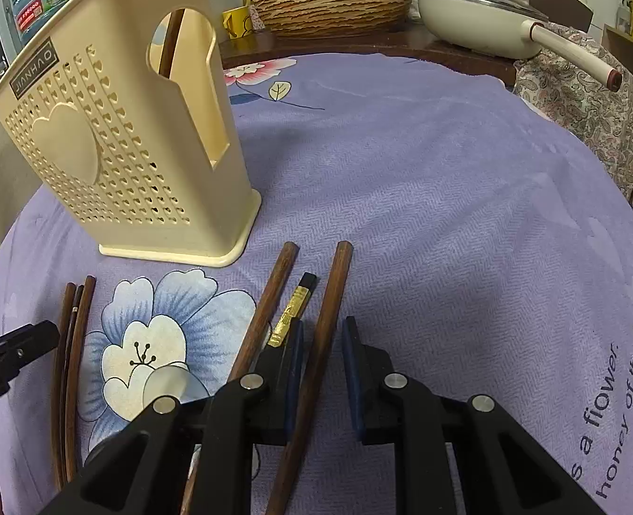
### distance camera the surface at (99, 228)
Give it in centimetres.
Close to 15.8 cm.

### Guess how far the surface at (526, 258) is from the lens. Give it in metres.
Roughly 0.127 m.

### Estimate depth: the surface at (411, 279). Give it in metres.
Close to 0.134 m.

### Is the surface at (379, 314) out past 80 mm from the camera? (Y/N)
Y

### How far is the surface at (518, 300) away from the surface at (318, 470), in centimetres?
Somewhere around 11.9 cm.

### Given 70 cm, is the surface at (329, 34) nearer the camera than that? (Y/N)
Y

